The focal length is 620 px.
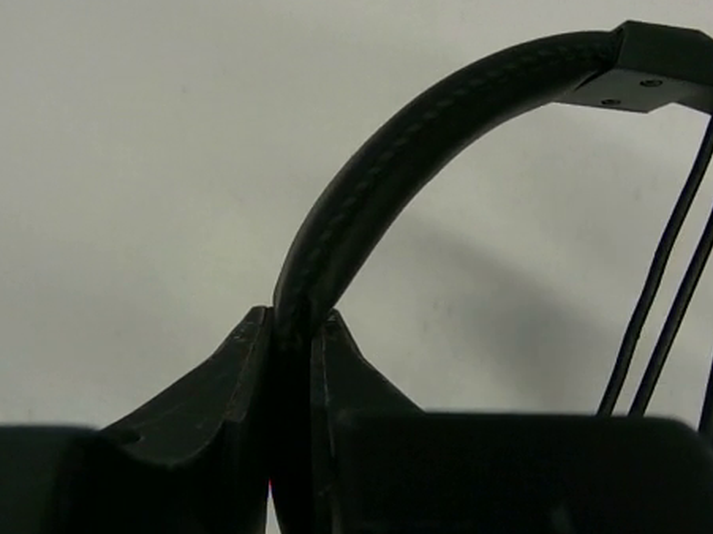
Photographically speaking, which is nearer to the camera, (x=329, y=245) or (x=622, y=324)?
(x=329, y=245)

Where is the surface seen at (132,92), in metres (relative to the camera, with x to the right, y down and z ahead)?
(-0.139, -0.108, 0.372)

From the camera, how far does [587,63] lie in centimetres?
13.6

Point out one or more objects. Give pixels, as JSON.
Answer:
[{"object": "thin black cord", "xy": [699, 251]}]

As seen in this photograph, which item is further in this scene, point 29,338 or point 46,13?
point 46,13

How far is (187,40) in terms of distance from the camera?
380 millimetres

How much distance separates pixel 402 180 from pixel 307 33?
0.955 ft

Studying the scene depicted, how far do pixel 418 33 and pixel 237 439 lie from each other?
0.351 m

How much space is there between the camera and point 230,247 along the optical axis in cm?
35.3

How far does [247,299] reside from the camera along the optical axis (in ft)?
1.140

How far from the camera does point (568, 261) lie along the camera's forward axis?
0.356 metres

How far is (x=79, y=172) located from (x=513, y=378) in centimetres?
27.8

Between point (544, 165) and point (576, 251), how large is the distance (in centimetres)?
5.4

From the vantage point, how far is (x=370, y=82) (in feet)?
1.234

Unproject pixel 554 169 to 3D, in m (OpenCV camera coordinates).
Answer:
(0.115, -0.057, 0.367)

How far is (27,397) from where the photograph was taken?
0.334m

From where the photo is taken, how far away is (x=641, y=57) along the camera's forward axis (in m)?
0.135

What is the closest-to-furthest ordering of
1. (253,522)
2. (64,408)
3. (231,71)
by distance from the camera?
(253,522)
(64,408)
(231,71)
